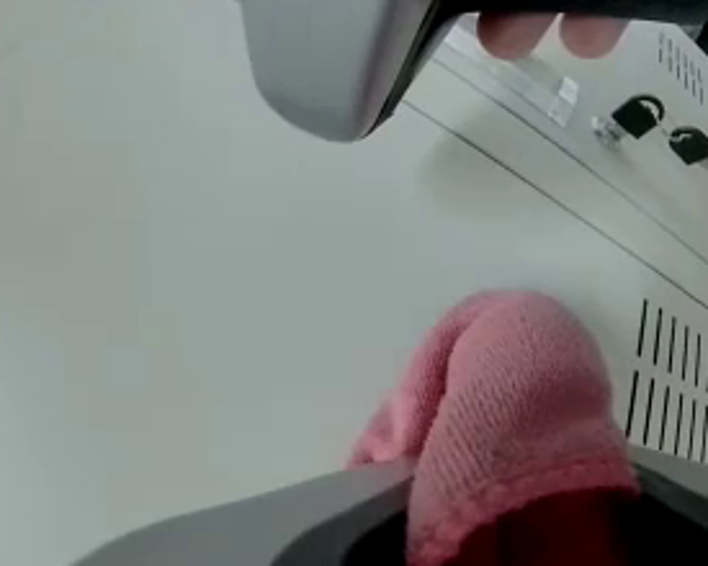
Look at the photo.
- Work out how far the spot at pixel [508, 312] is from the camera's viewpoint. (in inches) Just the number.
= 4.0
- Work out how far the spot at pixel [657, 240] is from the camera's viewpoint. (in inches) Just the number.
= 6.0
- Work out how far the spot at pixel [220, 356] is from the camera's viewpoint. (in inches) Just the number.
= 4.3
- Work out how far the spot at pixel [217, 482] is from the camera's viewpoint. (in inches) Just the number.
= 3.9
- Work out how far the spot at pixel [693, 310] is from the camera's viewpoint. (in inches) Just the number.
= 5.7
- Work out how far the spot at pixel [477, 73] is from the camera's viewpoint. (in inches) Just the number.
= 6.2
